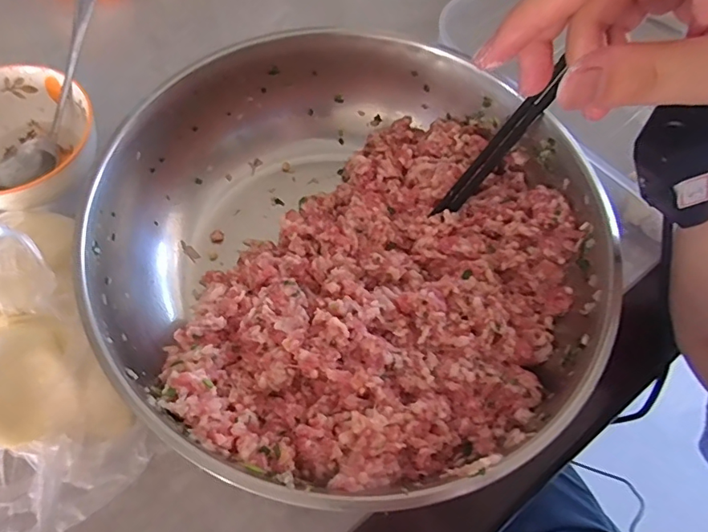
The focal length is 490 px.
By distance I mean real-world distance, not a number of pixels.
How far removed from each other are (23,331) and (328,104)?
267mm

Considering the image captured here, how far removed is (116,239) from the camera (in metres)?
0.30

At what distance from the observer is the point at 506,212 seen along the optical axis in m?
0.34

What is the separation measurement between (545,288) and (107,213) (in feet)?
0.92

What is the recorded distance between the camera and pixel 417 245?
32.9 centimetres

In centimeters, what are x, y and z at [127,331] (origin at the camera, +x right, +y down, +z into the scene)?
(-13.4, 3.9, 27.9)

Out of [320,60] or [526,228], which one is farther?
[320,60]

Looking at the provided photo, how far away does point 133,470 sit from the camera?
28.4 centimetres

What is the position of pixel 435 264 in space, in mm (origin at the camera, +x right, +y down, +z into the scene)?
(53, 0, 329)

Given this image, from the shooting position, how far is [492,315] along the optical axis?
29.5 cm

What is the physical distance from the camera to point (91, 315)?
0.811 feet

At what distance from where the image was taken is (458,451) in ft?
0.88

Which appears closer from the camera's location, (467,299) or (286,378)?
(286,378)

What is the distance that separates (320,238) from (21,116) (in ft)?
0.83

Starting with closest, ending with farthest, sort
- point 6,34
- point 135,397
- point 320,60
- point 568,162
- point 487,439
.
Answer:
point 135,397, point 487,439, point 568,162, point 320,60, point 6,34

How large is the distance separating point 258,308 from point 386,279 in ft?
0.28

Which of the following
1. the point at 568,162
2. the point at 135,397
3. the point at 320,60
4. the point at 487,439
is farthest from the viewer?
the point at 320,60

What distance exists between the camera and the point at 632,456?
2.578 feet

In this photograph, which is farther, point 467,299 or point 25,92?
point 25,92

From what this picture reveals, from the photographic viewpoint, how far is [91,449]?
0.899 feet

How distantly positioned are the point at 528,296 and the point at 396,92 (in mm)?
183

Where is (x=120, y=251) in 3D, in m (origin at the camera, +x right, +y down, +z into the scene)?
(-0.148, -0.009, 0.301)

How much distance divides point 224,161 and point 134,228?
3.64 inches
